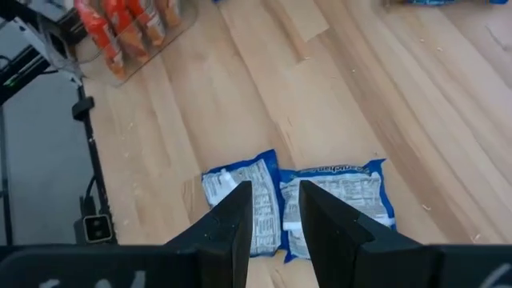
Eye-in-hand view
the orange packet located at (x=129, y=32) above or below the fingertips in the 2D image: above
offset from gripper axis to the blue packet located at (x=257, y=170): left by 0.6 cm, then down by 9.8 cm
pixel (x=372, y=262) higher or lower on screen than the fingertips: lower
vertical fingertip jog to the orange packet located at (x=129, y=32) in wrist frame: up by 8.2 cm
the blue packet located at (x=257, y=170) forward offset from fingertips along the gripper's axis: 21.9 cm
